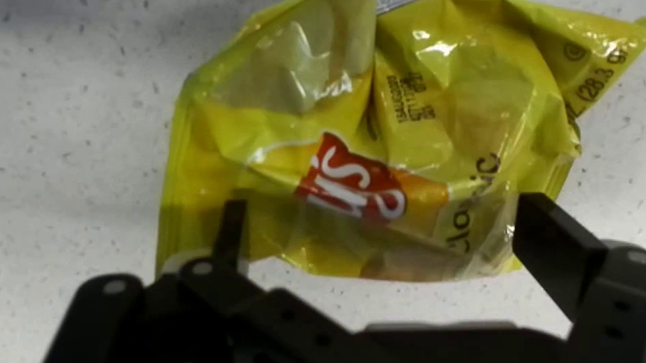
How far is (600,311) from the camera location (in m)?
0.092

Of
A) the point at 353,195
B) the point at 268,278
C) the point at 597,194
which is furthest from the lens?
the point at 268,278

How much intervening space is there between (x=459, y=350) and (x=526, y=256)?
0.072m

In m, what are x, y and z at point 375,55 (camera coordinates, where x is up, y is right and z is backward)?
(0.037, 0.015, -0.146)

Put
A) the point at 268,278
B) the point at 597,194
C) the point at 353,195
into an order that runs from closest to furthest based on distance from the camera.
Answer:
the point at 353,195
the point at 597,194
the point at 268,278

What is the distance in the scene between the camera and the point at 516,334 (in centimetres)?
9.6

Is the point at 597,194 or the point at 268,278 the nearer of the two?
the point at 597,194

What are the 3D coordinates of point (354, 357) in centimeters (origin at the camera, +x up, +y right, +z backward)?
(-2.7, 0.5, -7.9)

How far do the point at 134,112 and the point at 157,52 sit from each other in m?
0.027

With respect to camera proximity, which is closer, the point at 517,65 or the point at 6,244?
the point at 517,65

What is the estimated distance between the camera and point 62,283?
23.5cm

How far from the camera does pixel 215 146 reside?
0.136 m

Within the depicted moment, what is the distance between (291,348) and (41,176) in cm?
16.2

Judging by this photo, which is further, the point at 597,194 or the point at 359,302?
the point at 359,302

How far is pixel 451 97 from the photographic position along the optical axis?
14.5 centimetres

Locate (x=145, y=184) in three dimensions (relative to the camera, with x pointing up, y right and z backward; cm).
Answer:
(-0.1, -7.4, -20.2)

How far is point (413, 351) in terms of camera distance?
0.300 ft

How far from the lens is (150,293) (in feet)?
0.363

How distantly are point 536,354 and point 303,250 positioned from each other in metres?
0.076

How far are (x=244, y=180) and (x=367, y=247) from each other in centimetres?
4.2

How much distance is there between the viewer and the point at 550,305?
25.9 cm

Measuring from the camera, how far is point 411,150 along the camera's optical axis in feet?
0.468

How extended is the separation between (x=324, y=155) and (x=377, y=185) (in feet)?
0.056
